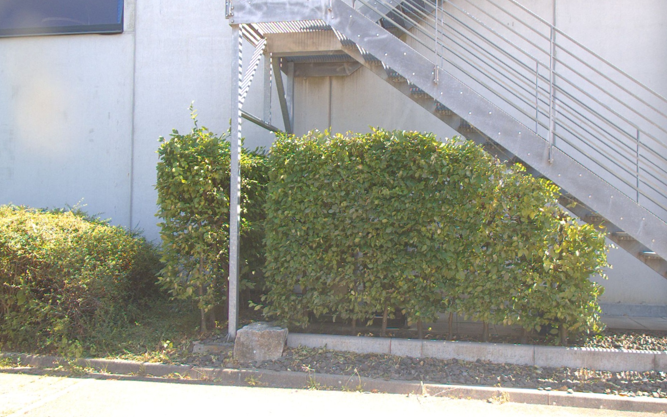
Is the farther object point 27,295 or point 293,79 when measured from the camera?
point 293,79

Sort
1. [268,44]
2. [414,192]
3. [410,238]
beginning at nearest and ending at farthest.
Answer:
1. [410,238]
2. [414,192]
3. [268,44]

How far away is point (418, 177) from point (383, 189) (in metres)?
0.34

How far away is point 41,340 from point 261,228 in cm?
238

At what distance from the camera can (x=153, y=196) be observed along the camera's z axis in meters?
8.46

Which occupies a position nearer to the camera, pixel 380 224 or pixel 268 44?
pixel 380 224

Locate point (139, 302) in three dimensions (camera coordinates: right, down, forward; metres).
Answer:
(-2.19, 1.01, 6.79)

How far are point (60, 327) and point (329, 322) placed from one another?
266 cm

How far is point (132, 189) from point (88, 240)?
2.57 meters

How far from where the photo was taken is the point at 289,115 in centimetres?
777

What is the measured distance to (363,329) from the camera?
6.10 m

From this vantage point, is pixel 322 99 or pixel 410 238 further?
pixel 322 99

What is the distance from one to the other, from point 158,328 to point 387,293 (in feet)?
8.10

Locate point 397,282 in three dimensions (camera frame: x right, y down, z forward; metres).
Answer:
(0.63, 0.69, 5.82)

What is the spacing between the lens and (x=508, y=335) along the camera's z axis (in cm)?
590

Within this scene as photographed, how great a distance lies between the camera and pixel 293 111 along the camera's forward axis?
26.0 feet

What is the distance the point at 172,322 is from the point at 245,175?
5.40 ft

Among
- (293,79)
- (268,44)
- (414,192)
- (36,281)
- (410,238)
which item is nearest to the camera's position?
(410,238)

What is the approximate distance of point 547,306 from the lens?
17.6 feet

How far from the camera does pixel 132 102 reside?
8.56 metres

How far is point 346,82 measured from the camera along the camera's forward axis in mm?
7966

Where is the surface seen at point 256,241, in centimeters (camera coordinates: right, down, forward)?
(-87, 35, 675)

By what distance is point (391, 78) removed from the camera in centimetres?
653
